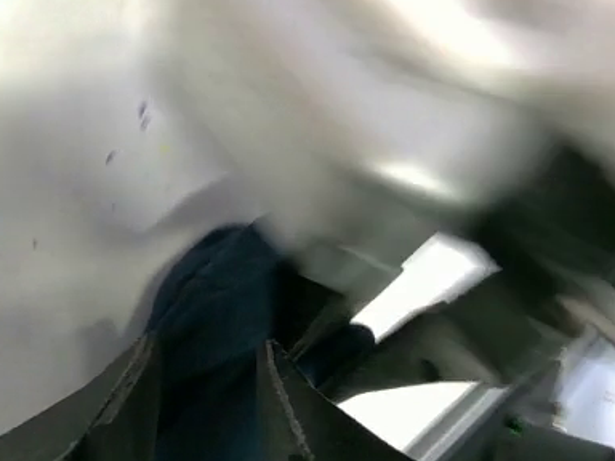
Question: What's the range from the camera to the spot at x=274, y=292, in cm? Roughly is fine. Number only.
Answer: 19

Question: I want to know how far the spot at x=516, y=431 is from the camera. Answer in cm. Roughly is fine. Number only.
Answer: 39

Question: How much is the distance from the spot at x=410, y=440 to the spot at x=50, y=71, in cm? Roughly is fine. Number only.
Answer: 25

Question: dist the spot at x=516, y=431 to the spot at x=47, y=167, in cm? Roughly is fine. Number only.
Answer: 34

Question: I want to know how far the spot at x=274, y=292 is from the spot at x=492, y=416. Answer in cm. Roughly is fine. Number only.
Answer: 25

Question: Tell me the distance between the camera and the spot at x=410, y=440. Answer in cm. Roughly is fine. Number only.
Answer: 32

